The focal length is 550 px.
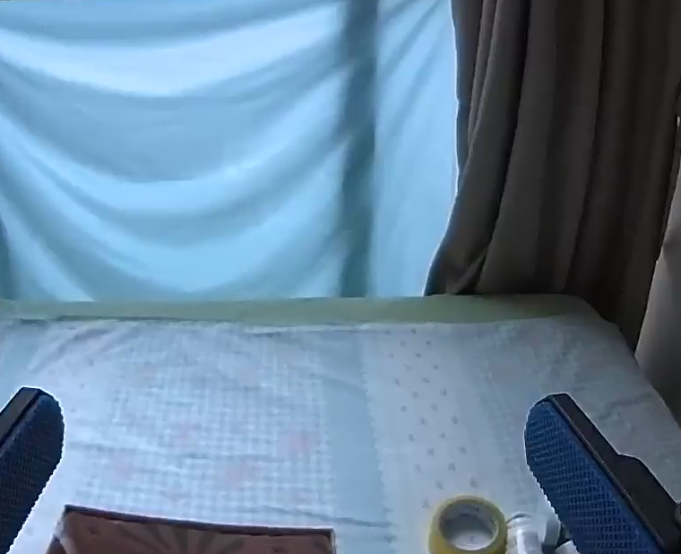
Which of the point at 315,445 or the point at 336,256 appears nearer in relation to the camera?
the point at 315,445

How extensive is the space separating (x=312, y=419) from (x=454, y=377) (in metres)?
0.26

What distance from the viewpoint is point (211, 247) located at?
1224mm

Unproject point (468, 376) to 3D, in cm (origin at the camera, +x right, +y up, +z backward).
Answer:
(22.4, -17.5, -93.8)

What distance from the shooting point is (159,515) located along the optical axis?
66.5 cm

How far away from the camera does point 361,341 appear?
3.360ft

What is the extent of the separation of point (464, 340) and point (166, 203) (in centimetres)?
69.6

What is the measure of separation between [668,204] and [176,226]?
1061mm

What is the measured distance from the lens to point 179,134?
1101mm

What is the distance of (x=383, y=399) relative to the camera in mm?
893

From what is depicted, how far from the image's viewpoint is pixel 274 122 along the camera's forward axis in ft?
3.59

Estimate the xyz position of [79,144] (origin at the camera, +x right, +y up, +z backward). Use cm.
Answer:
(-57.7, 28.9, -110.2)

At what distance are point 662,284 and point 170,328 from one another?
41.70 inches

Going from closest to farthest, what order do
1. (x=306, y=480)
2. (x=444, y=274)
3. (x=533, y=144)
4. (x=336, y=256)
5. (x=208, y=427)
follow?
(x=306, y=480) → (x=208, y=427) → (x=533, y=144) → (x=444, y=274) → (x=336, y=256)

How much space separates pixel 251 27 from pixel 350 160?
1.131ft

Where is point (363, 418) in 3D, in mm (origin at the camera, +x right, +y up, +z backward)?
(38, -223, -853)

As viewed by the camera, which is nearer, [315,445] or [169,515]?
[169,515]

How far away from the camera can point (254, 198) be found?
3.843 feet

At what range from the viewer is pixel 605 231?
1.00 meters

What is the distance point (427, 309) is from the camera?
1117 millimetres

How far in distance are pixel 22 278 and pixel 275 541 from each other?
1.08 metres

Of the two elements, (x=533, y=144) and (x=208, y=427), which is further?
(x=533, y=144)

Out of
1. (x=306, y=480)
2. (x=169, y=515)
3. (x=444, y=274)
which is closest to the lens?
(x=169, y=515)
